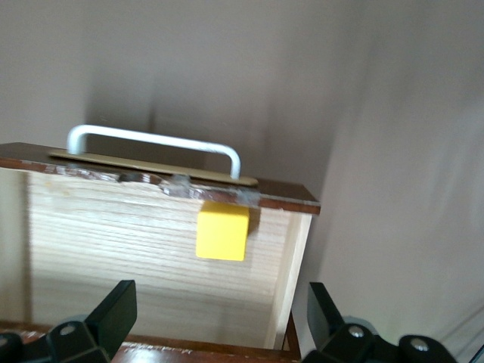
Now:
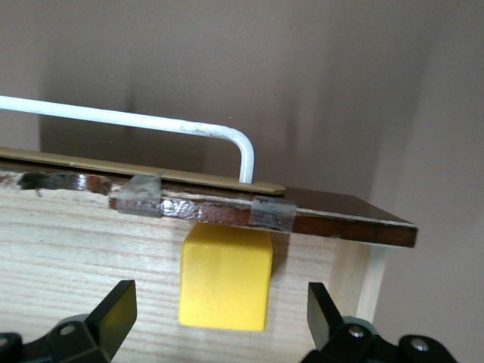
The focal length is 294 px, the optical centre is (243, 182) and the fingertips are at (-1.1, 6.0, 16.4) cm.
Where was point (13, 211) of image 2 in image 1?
[89, 191]
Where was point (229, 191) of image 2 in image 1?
[225, 184]
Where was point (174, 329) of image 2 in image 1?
[189, 265]
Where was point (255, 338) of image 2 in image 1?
[239, 271]
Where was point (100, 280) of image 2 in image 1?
[143, 234]
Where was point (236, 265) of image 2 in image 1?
[228, 226]
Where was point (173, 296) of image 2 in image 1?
[189, 244]
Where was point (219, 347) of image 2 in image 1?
[217, 276]
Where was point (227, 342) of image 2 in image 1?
[222, 273]
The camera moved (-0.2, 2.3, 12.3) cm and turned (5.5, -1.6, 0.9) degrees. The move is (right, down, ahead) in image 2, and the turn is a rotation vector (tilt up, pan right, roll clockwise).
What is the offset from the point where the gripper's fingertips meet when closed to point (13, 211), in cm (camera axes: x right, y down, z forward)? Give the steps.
Same point in image 1: (89, 191)
Lens distortion: small
With the camera's turn undone = (89, 191) rotated by (-5.5, 1.6, -0.9) degrees = (99, 221)
Shift in x = 99 - 13 = 86 px
Pixels from centre = 99 - 243 = -144 px
Depth = (focal length × move right - pixels from centre × move ahead) / shift = (294 × (-0.2) - (-144) × 12.3) / 86 = (-58.8 - (-1771.2)) / 86 = 1712.4 / 86 = 19.9 cm
Right of the camera ≈ -15.8 cm
Down from the camera ≈ 2.0 cm
From the fingertips = (right, down, depth) - fingertips = (-15.8, 2.0, 19.9) - (-1.1, 6.0, 16.4) = (-14.7, -4.0, 3.5) cm
Would closing now pinch that exact spot? no
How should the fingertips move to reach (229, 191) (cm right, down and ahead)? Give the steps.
Same point in image 1: (225, 184)
Lens distortion: small, but the parallax is too slight for a reliable depth
Estimated depth ≈ 14.8 cm
Right of the camera = (x - centre x) × depth / focal length = (229 - 243) × 14.8 / 294 = -0.7 cm
Down from the camera = (y - centre y) × depth / focal length = (191 - 182) × 14.8 / 294 = 0.5 cm
From the fingertips = (right, down, depth) - fingertips = (-0.7, 0.5, 14.8) - (-1.1, 6.0, 16.4) = (0.4, -5.5, -1.6) cm
Would closing now pinch that exact spot? no
